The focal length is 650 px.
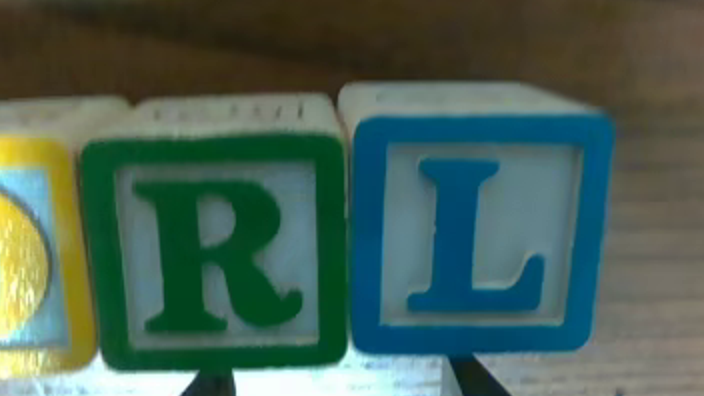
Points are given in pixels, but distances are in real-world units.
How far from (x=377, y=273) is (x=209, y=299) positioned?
2.0cm

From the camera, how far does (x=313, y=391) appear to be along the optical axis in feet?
0.378

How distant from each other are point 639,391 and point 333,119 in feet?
0.266

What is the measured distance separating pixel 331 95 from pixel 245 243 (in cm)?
3.6

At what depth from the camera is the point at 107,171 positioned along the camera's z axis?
0.070 metres

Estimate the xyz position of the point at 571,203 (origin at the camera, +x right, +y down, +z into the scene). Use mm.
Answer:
(25, 1, 76)

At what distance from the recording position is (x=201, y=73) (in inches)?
3.88

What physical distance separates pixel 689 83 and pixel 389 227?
0.204 ft

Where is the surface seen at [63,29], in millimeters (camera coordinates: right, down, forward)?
(-44, -26, 95)

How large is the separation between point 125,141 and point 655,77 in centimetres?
8.2

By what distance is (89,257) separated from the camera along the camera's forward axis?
0.074m

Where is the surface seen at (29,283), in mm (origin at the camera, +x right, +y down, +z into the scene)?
(-38, 10, 74)

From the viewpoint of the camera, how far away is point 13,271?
73 millimetres

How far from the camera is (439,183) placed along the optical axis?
0.074 metres

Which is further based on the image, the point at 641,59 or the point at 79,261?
the point at 641,59

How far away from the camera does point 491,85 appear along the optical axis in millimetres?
101

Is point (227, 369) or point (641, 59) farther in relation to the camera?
point (641, 59)

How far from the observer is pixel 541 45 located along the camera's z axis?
0.102 metres

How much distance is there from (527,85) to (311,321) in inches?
2.07

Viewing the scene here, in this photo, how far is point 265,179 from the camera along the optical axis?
7.2 centimetres

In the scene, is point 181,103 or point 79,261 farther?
point 181,103
